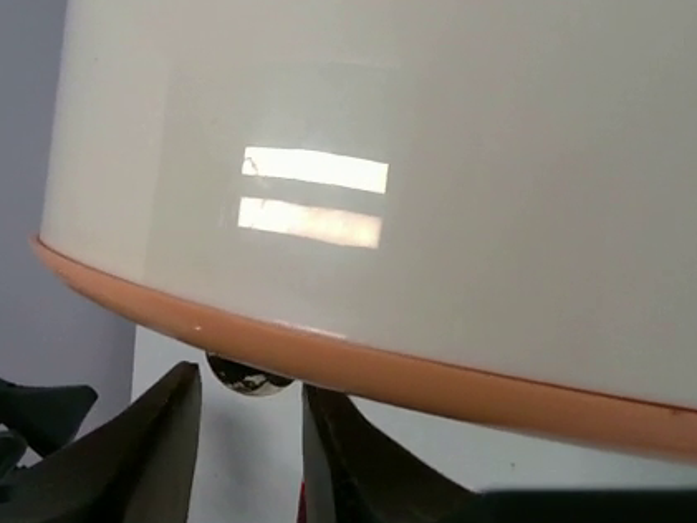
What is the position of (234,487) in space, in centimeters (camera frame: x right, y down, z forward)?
(-10.5, 20.8, 57.8)

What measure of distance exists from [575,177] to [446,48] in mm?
21

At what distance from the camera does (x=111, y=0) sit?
10.2 centimetres

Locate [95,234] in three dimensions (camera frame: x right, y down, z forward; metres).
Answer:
(-0.041, -0.004, 0.101)

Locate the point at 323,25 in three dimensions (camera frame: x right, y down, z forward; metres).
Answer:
(-0.003, -0.029, 0.083)

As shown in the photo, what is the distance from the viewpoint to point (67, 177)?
0.110m

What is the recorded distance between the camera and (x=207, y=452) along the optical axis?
626 millimetres

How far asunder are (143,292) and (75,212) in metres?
0.025

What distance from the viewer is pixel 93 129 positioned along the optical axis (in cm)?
10.4

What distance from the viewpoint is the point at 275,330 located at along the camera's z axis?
0.083 meters

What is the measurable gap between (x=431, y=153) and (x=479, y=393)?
2.9 centimetres

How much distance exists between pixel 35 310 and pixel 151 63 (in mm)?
779

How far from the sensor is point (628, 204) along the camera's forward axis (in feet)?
0.245

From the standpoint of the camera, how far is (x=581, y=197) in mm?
75

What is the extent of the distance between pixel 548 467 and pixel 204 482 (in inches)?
15.90

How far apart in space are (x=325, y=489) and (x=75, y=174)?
0.067 metres

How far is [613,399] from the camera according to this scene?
2.93 inches

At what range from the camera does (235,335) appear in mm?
85
